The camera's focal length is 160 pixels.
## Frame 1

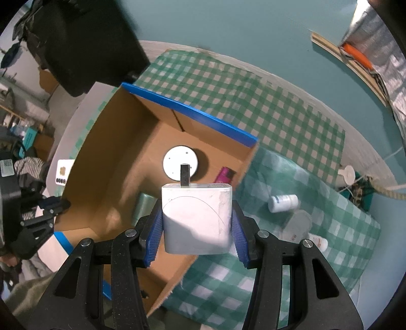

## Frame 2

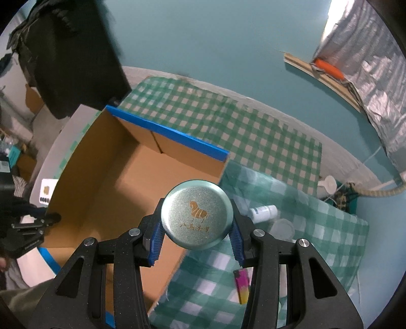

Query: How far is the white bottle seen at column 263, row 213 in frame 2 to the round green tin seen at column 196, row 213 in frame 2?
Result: I get 0.195 m.
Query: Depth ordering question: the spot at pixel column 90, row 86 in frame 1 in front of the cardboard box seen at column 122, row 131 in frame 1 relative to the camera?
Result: No
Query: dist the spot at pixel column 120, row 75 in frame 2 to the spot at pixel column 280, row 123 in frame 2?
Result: 1.124 m
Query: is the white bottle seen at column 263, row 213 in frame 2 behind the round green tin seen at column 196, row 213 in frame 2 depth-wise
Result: Yes
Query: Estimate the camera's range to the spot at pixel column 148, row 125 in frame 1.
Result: The spot at pixel column 148, row 125 in frame 1 sits about 0.306 m away.
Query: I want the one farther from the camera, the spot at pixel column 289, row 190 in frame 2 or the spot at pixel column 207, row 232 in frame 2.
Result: The more distant is the spot at pixel column 289, row 190 in frame 2.
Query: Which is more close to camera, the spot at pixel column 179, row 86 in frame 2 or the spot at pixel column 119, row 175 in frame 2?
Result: The spot at pixel column 119, row 175 in frame 2, by the look of it.
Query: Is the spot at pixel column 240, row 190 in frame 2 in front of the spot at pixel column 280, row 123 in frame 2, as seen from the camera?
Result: Yes
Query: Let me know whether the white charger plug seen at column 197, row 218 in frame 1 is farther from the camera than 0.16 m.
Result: No
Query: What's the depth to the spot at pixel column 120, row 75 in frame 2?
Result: Roughly 0.938 m.
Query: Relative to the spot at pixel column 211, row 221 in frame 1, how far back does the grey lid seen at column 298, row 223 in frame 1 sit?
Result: Roughly 0.106 m farther from the camera.
